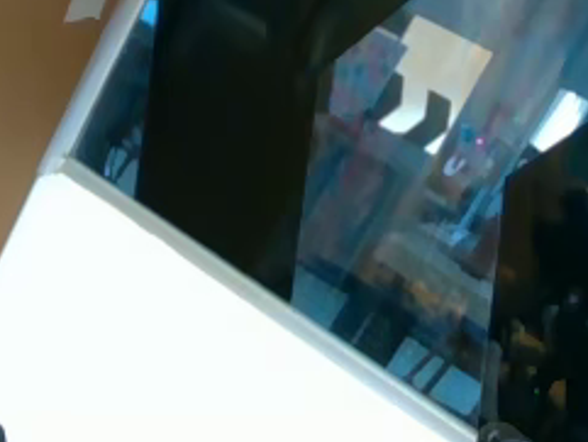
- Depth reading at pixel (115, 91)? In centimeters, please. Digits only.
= 86.0
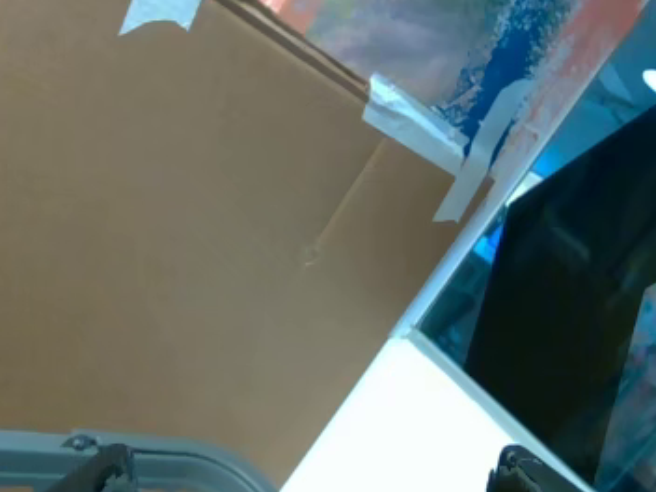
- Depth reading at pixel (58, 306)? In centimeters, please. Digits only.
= 52.5
